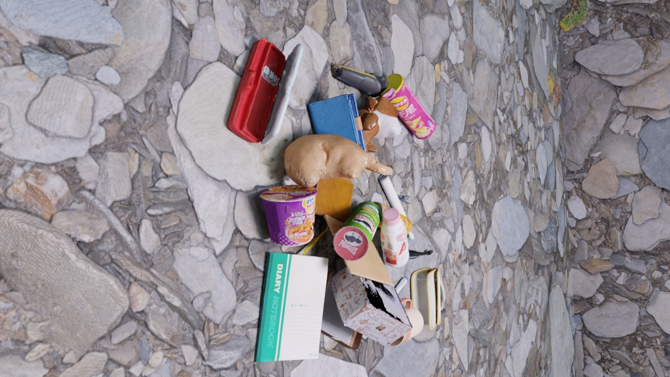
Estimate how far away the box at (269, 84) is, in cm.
89.9
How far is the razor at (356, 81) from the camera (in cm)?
115.9
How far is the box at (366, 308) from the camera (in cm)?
108.2
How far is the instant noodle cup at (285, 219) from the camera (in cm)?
92.5
